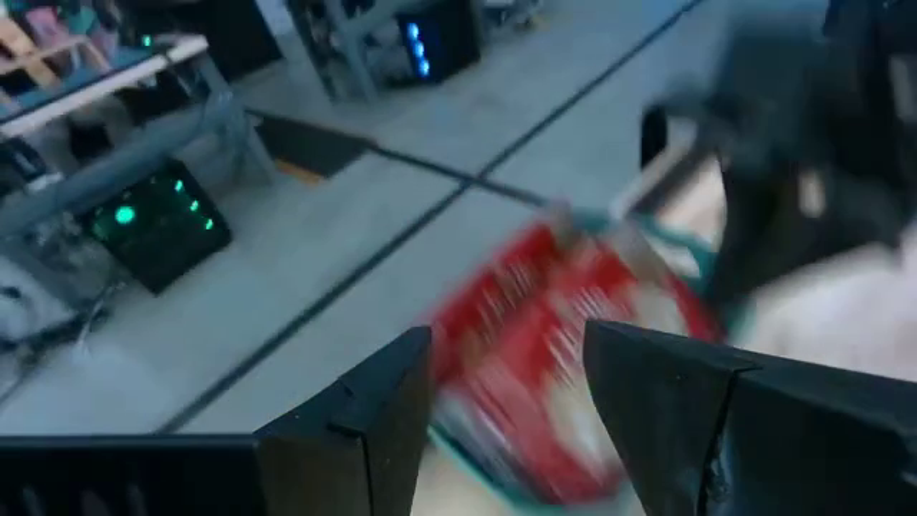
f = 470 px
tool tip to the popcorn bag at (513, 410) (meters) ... 0.141
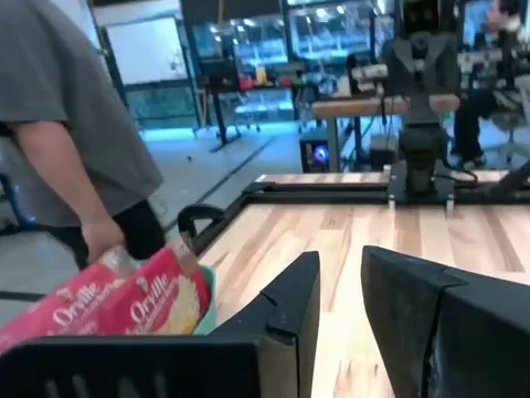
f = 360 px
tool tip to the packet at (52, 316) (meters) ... 0.324
